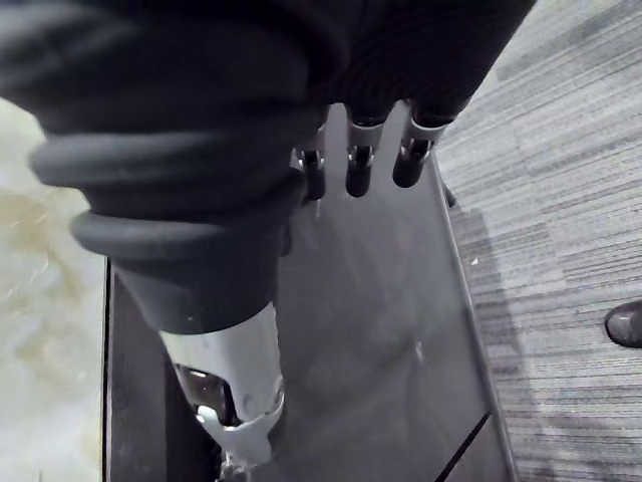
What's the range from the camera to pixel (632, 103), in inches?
17.0
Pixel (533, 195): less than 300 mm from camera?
no
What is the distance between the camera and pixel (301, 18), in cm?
4.6
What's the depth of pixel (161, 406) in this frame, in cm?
8.2
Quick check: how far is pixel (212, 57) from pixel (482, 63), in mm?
67
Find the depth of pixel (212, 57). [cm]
4.0
